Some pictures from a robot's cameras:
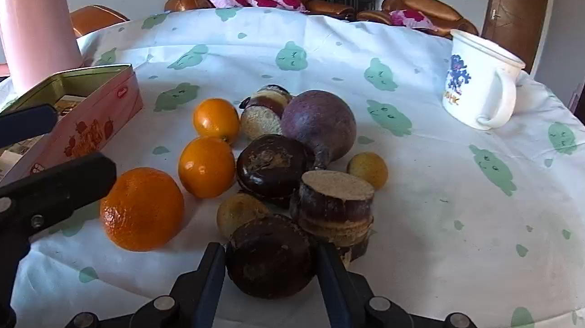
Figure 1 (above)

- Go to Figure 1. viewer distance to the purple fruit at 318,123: 0.168 metres
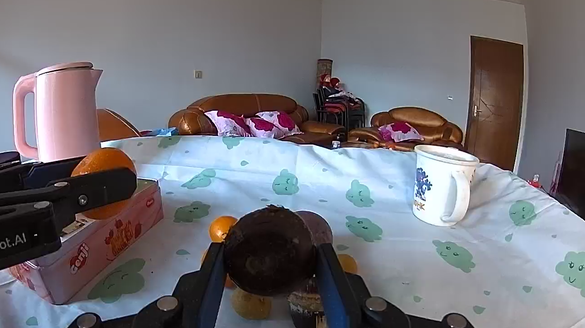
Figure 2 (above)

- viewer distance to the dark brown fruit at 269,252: 0.109 metres
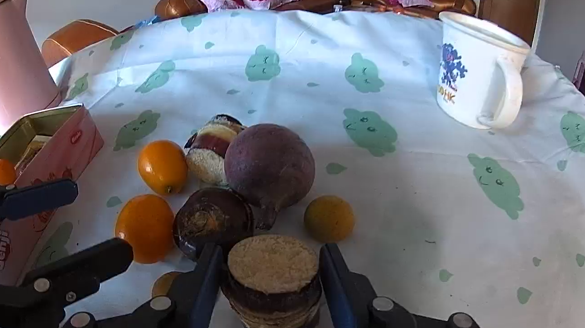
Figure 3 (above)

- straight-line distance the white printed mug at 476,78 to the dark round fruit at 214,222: 0.241 metres
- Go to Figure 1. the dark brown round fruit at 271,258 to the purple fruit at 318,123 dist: 0.094 metres
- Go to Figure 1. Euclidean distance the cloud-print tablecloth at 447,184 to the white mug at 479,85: 0.140 metres
